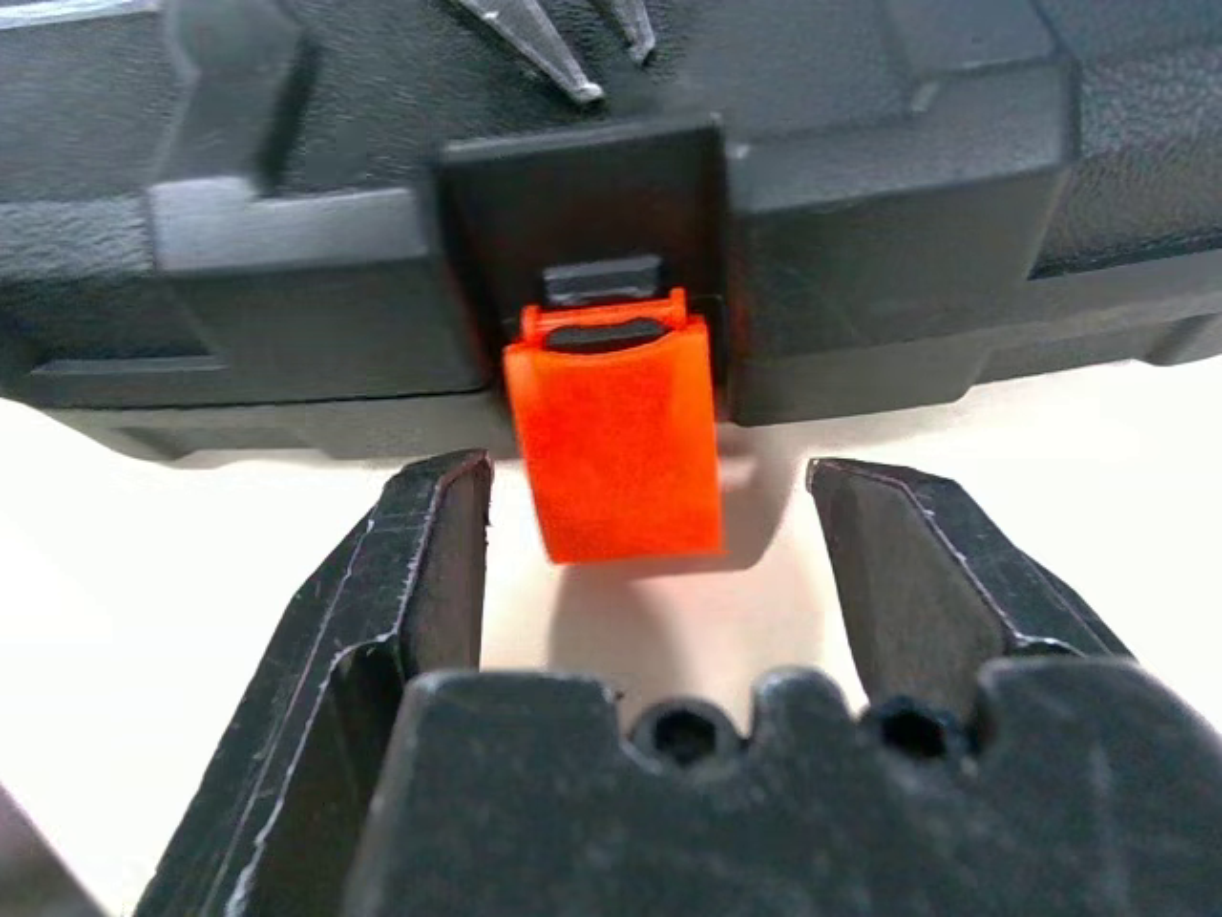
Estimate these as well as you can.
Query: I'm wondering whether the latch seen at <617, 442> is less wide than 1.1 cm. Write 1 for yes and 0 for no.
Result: 0
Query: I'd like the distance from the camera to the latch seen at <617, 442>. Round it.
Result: 0.10 m.
